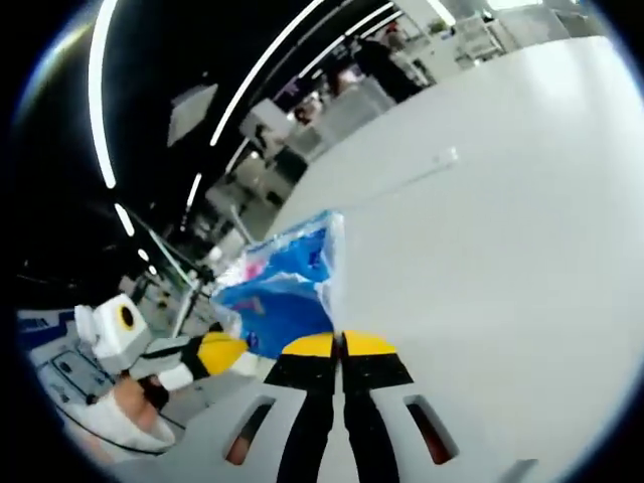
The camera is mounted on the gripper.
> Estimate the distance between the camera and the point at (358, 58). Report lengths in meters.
About 1.78 m.
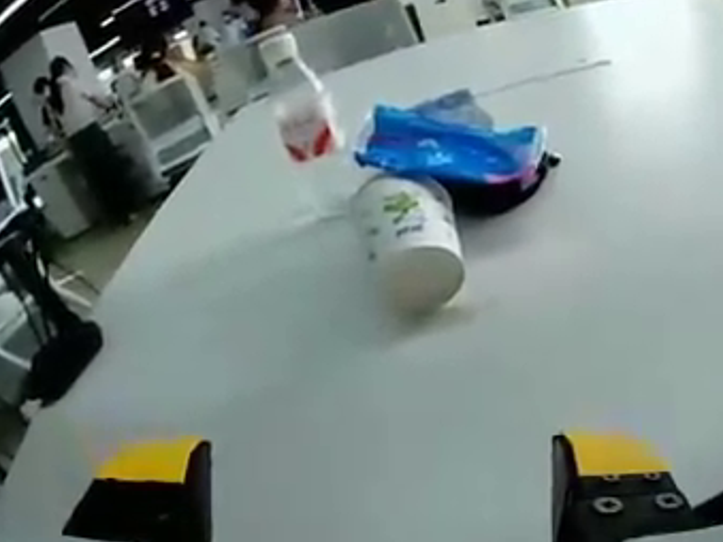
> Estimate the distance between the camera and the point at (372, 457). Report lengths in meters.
About 0.21 m.
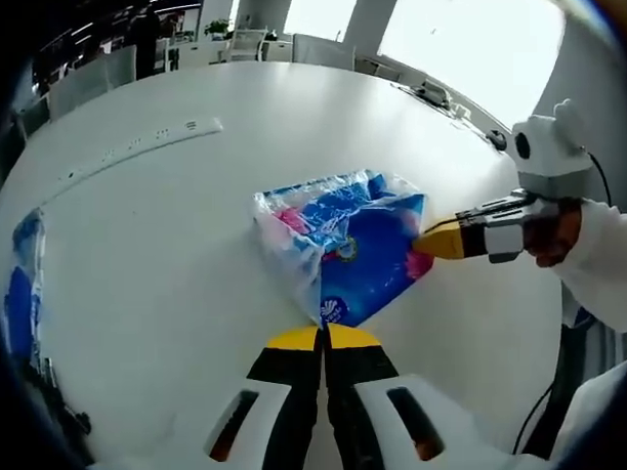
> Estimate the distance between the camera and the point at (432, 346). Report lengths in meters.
About 0.13 m.
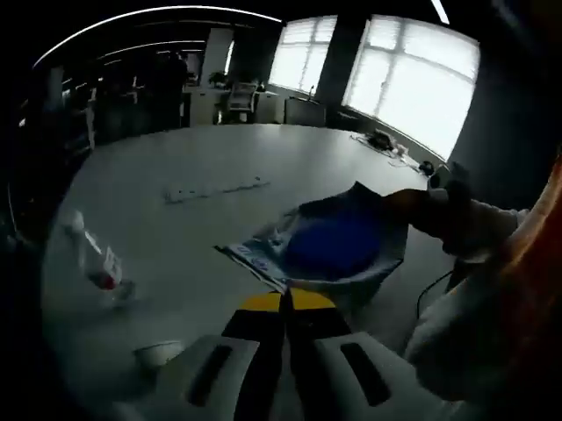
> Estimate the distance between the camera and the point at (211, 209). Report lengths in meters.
About 0.41 m.
